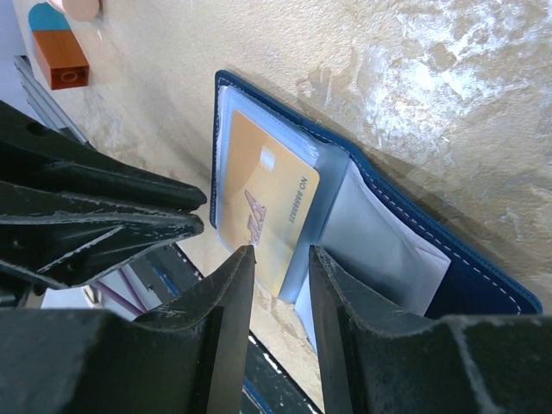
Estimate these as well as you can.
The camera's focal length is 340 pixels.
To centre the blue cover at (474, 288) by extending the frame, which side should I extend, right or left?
right
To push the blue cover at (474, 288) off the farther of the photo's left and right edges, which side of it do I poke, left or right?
right
